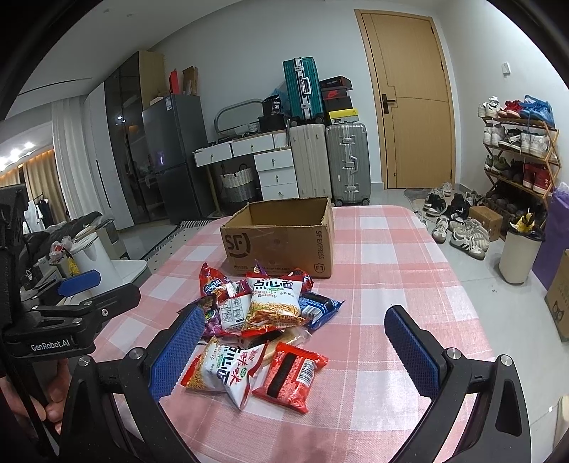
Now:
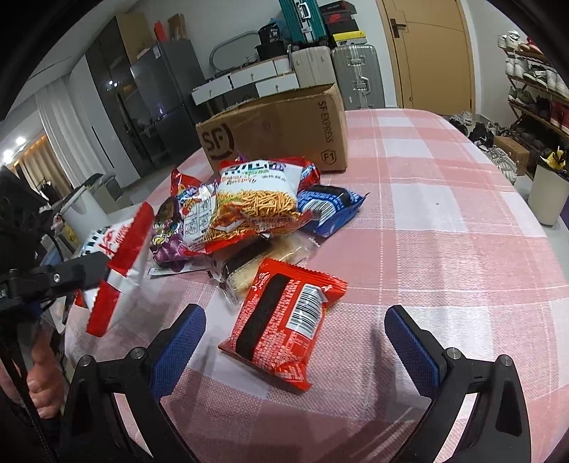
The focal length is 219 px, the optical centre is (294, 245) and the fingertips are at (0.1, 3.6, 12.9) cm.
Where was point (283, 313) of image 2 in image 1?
[294, 373]
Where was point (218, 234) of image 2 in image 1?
[252, 327]
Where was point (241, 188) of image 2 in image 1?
[267, 300]
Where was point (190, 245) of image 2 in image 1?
[226, 328]
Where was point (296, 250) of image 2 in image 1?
[297, 337]
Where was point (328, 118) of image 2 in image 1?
[321, 242]
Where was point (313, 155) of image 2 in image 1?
[308, 265]
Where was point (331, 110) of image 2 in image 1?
[325, 237]
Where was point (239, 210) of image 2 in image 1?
[267, 315]
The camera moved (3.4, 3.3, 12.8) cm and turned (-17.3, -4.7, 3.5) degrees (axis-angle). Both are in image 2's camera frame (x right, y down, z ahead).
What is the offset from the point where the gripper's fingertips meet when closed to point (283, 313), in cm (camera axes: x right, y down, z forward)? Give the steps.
Match in image 1: (294, 373)
Lens distortion: noticeable, but triangulation still works here
With the camera's turn undone = (294, 373) rotated by (17.3, 4.7, -3.5) degrees = (316, 295)
Shift in x = 316 - 283 = 33 px
Pixels from centre = 316 - 294 = 22 px
Depth = (focal length * move right - pixels from centre * move ahead) / shift = (219 * 3.4 - 22 * 12.8) / 33 = (744.6 - 281.6) / 33 = 463 / 33 = 14.0 cm
Right of the camera: about -0.7 cm
Down from the camera: about 4.5 cm
From the fingertips = (right, down, depth) - fingertips = (-0.7, 4.5, 14.0) - (0.1, 3.6, 12.9) = (-0.8, 0.9, 1.1) cm
Is that point where the fingertips would close? maybe
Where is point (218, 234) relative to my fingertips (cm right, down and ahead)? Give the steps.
Match in image 1: (252, 327)
Lens distortion: small
With the camera's turn undone = (252, 327) rotated by (17.3, 4.7, -3.5) degrees = (275, 259)
Shift in x = 275 - 218 = 57 px
Pixels from centre = 275 - 294 = -19 px
Depth = (focal length * move right - pixels from centre * move ahead) / shift = (219 * 3.4 - (-19) * 12.8) / 57 = (744.6 - (-243.2)) / 57 = 987.8 / 57 = 17.3 cm
Right of the camera: about -6.3 cm
Down from the camera: about -0.9 cm
From the fingertips = (right, down, depth) - fingertips = (-6.3, -0.9, 17.3) - (0.1, 3.6, 12.9) = (-6.4, -4.5, 4.4) cm
Is that point where the fingertips would close? no
